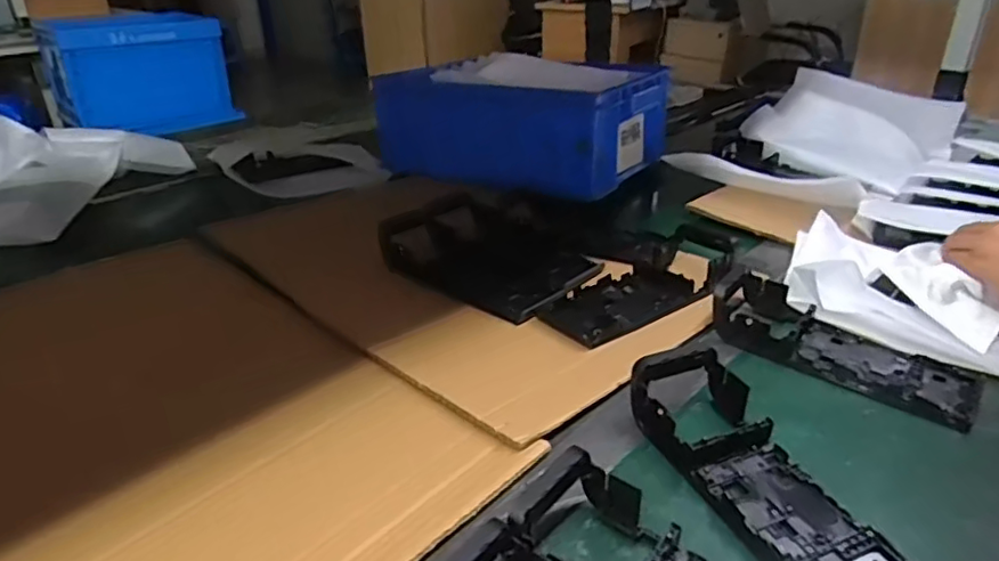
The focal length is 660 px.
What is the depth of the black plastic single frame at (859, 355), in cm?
58.6
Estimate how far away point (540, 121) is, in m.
0.954
